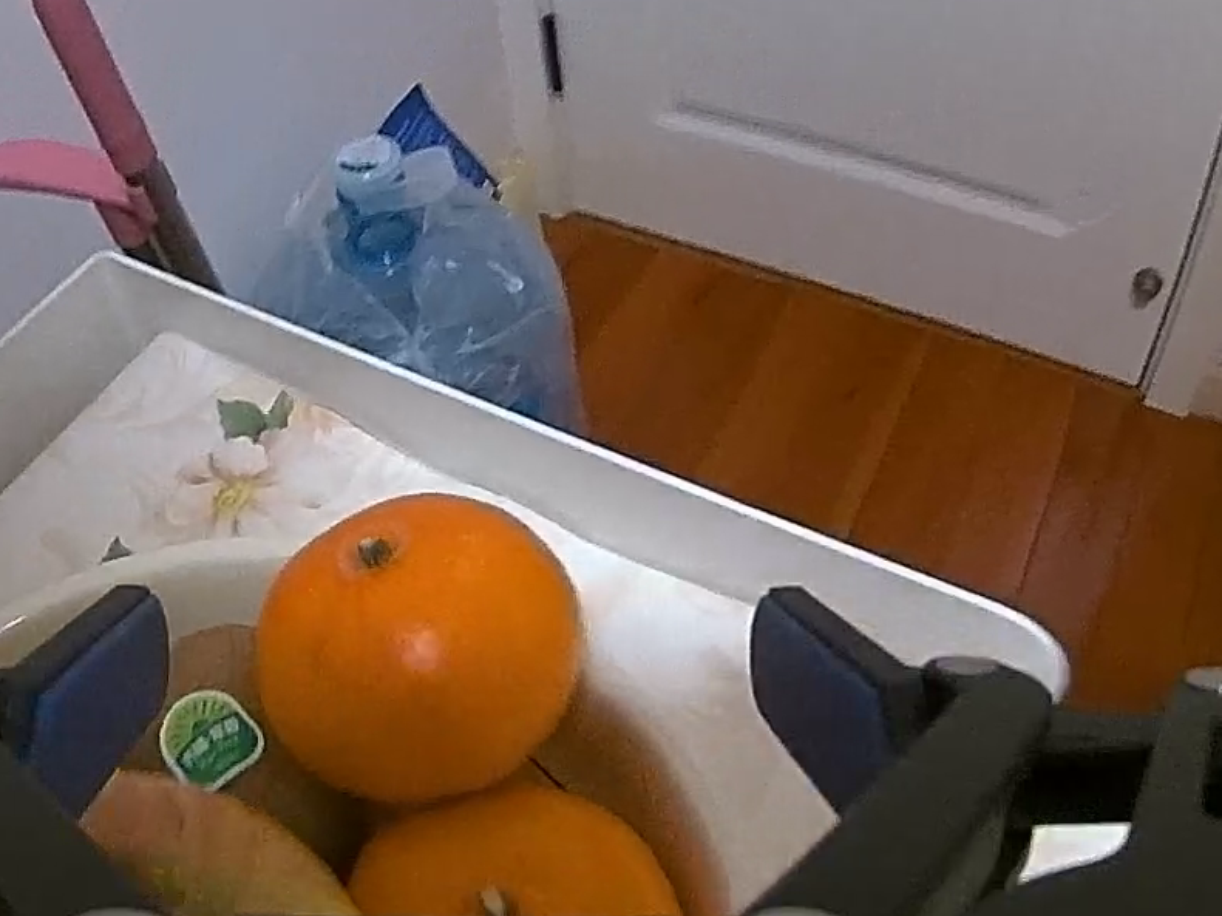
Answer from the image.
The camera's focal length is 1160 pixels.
How wide does the orange near (422, 635) measure? Answer in a sentence.
=> The width of the orange near (422, 635) is 55mm.
For this image, determine the depth of the orange near (422, 635). Answer in a sentence.
=> The distance between the lens and the orange near (422, 635) is 177mm.
